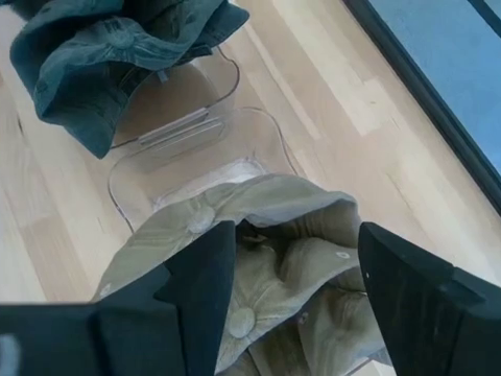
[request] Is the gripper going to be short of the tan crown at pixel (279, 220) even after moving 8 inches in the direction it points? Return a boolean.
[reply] False
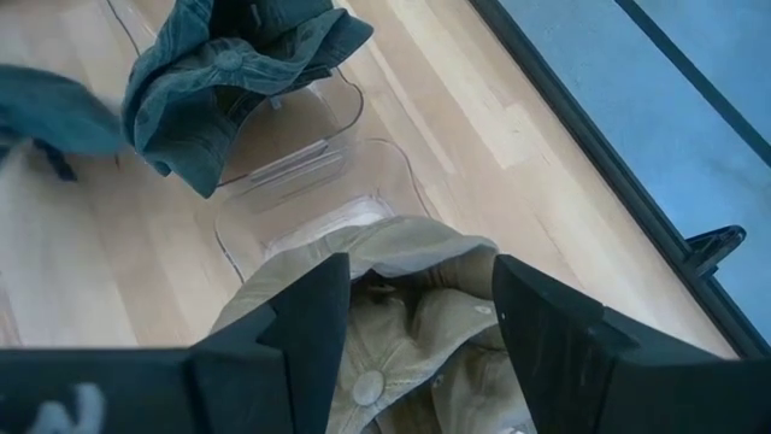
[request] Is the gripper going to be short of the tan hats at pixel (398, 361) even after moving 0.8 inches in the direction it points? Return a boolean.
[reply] True
